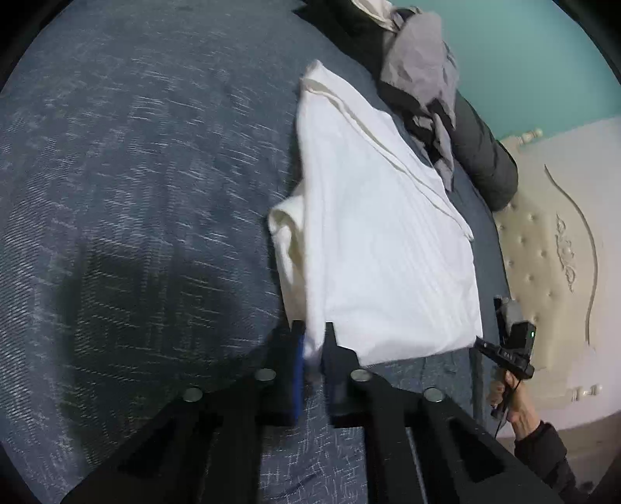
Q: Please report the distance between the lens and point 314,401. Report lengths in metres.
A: 0.127 metres
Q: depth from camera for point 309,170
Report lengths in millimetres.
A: 143 millimetres
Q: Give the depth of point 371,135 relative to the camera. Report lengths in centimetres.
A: 23.8 centimetres
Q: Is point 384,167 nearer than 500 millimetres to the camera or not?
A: yes
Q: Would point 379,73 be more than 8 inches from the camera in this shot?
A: yes
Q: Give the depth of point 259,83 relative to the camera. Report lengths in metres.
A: 0.153 metres
